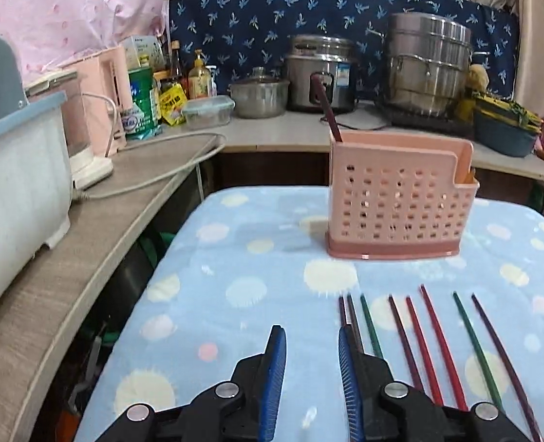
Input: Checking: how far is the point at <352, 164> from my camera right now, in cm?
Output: The depth is 30 cm.
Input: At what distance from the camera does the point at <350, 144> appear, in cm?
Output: The depth is 29 cm.
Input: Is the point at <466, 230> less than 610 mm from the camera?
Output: Yes
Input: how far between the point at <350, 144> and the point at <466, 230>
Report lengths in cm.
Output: I get 26 cm.
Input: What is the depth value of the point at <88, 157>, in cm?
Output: Roughly 49 cm from the viewpoint.
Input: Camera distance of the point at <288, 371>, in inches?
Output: 9 in, roughly.
